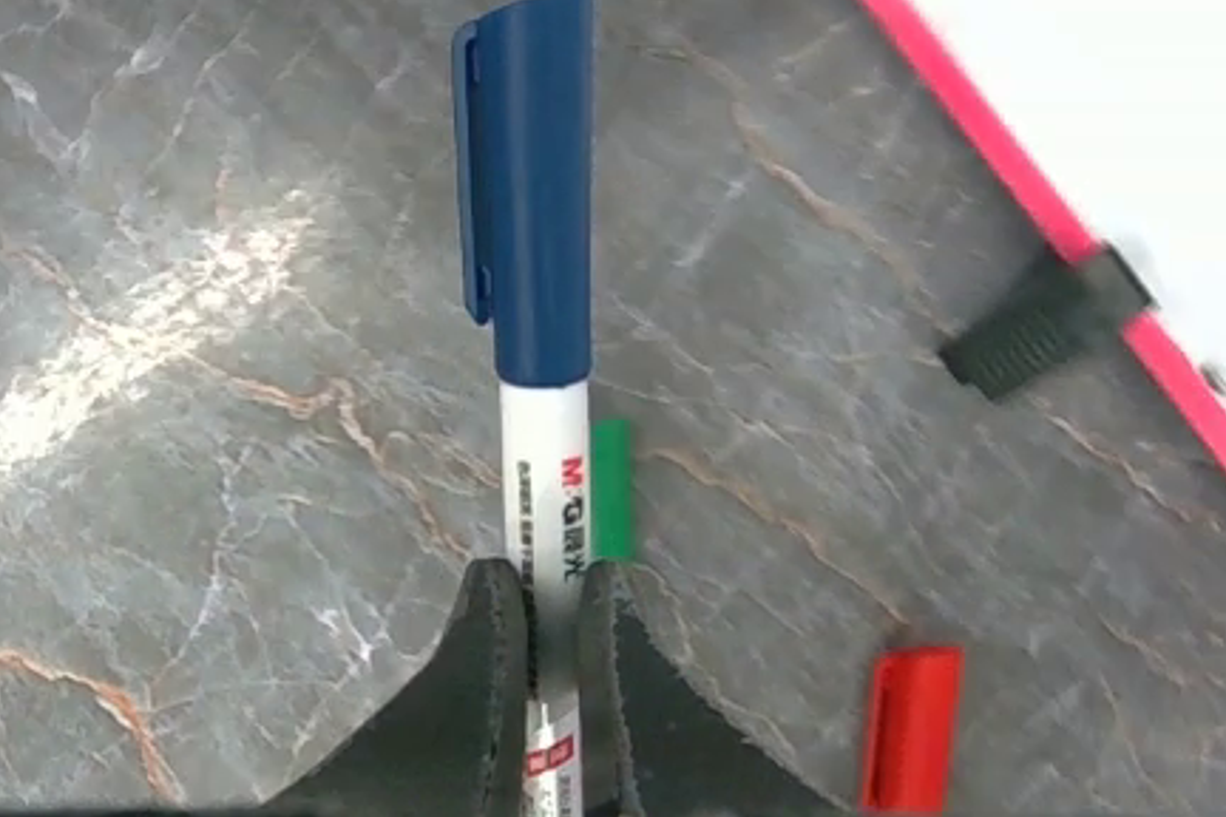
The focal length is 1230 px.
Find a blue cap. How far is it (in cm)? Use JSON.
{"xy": [523, 52], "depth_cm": 12.4}
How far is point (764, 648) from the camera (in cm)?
22.5
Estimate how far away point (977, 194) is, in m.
0.229
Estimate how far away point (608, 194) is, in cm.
22.4
